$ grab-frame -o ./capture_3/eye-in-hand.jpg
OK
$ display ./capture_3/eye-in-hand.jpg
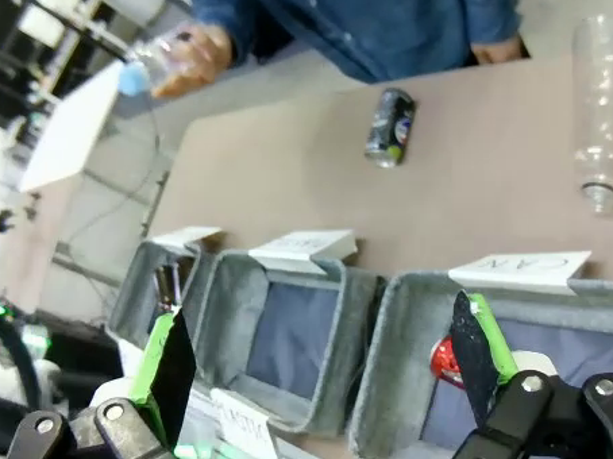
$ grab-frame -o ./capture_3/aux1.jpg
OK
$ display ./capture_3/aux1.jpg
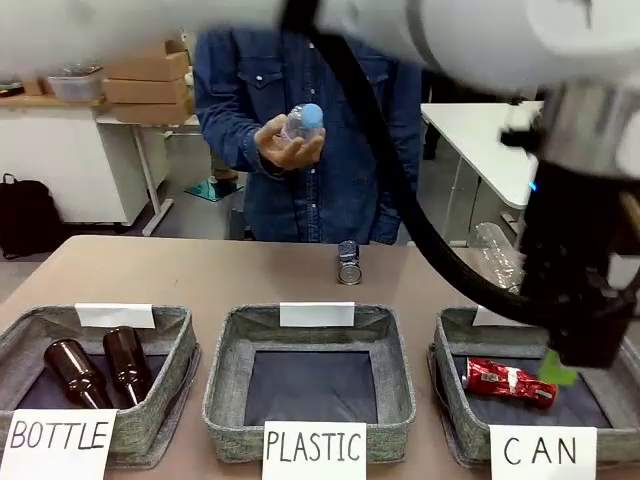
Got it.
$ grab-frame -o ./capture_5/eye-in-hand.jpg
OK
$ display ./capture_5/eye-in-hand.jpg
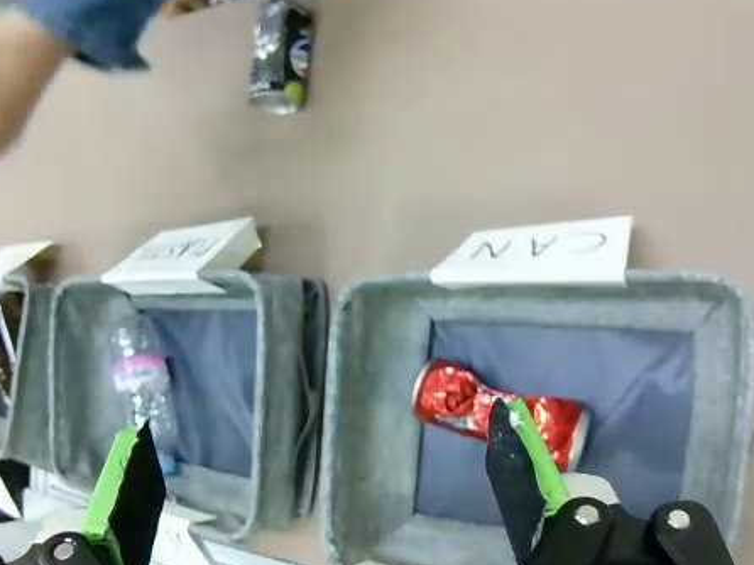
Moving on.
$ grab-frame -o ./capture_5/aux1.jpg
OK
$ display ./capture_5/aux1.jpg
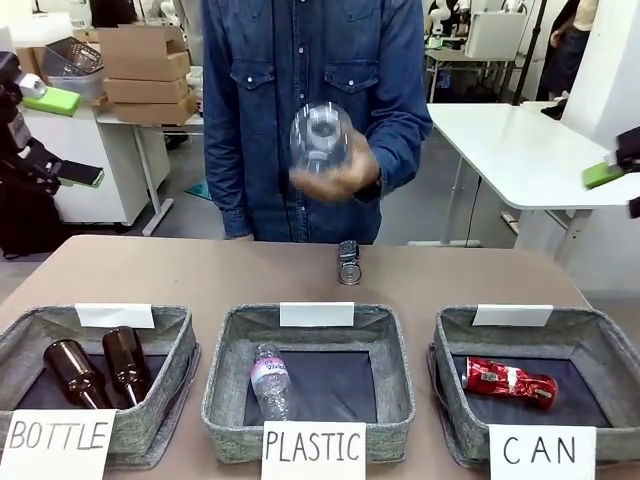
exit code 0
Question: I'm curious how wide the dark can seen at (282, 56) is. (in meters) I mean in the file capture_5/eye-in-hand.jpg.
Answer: Approximately 0.060 m.

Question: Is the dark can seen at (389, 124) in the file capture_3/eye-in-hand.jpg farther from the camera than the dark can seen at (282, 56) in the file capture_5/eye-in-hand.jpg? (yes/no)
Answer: Yes.

